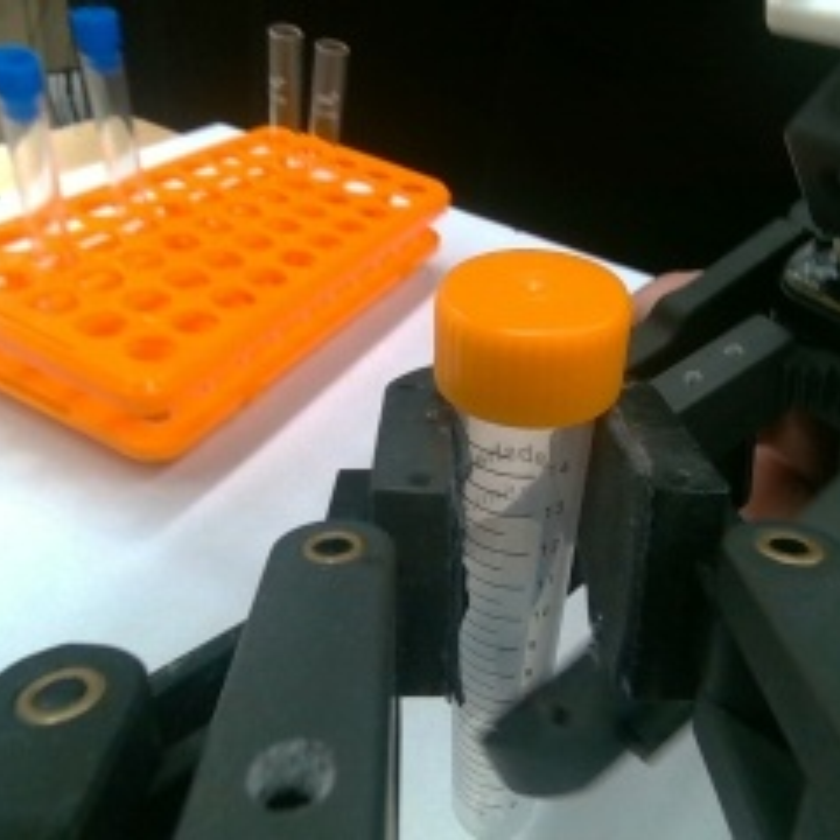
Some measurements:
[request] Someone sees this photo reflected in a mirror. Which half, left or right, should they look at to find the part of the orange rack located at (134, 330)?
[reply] right
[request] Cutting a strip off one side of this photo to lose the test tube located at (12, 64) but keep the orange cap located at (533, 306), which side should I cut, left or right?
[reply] left
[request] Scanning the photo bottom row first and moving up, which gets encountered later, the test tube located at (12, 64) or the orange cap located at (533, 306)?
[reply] the test tube
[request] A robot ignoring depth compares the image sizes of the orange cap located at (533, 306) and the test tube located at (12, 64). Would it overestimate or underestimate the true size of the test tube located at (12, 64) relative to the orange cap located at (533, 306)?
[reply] underestimate
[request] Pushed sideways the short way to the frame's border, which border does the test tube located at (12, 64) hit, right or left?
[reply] left
